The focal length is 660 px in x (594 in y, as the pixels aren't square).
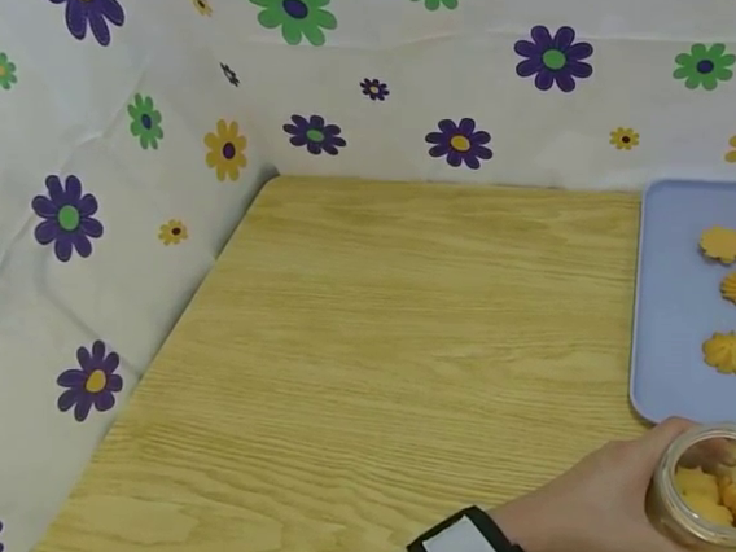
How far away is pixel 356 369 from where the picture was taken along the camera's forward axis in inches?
23.33

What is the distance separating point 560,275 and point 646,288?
3.36 inches

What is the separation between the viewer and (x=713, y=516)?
0.391 m

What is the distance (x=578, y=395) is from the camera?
512mm

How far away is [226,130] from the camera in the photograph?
0.752m

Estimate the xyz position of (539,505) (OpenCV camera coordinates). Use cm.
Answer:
(10.4, 15.8, 39.2)

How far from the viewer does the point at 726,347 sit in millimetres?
486

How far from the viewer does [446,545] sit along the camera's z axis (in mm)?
382

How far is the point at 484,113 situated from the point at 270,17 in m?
0.206

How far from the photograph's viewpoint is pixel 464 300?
0.615 meters

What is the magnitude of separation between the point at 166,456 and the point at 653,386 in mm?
397

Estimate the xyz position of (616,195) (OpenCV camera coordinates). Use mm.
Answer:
(256, -95, 657)

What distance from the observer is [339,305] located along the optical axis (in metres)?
0.649

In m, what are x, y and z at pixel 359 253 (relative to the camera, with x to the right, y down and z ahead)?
(-0.006, -0.025, 0.691)

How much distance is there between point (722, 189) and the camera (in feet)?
1.990
